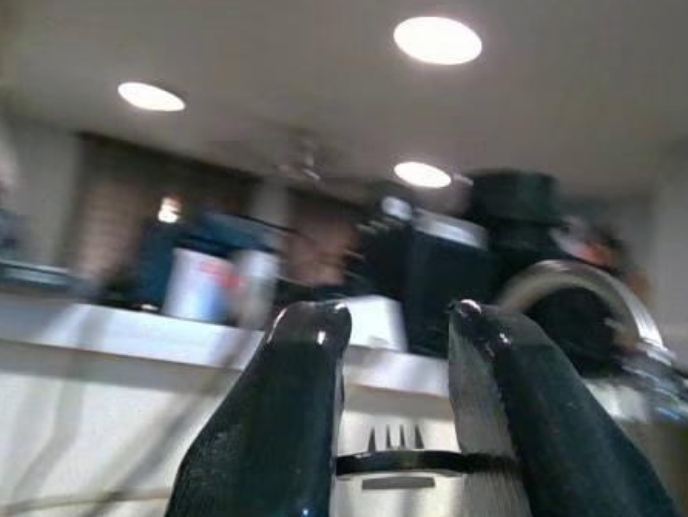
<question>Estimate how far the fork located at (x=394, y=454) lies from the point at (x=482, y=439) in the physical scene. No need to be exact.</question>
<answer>2 centimetres.</answer>
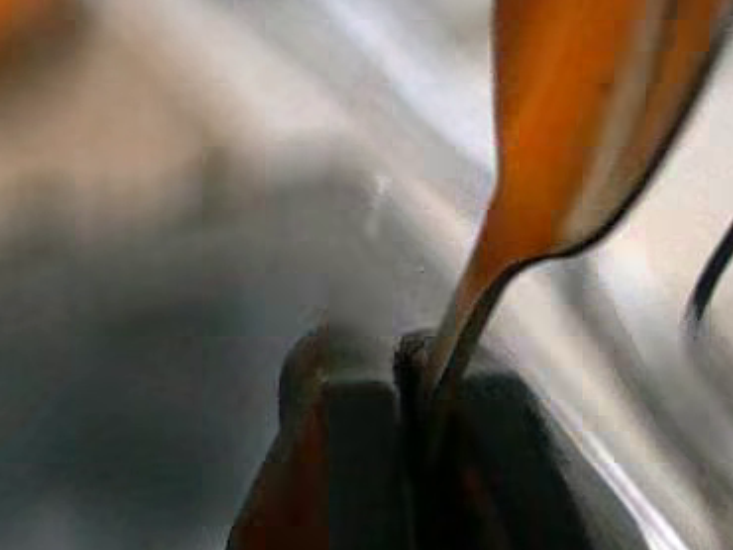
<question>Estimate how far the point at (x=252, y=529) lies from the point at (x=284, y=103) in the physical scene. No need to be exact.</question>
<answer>29 centimetres.</answer>
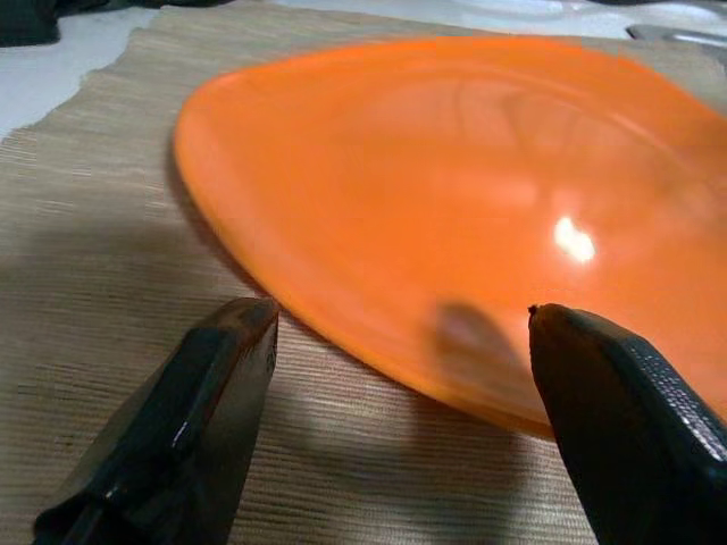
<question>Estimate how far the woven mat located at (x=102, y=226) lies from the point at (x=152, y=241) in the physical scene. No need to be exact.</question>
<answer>2 centimetres.</answer>
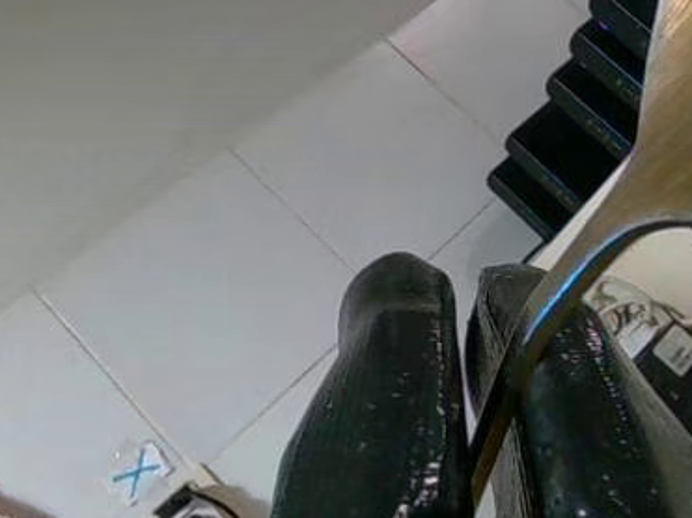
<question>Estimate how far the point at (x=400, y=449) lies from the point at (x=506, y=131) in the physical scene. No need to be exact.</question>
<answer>97 centimetres.</answer>
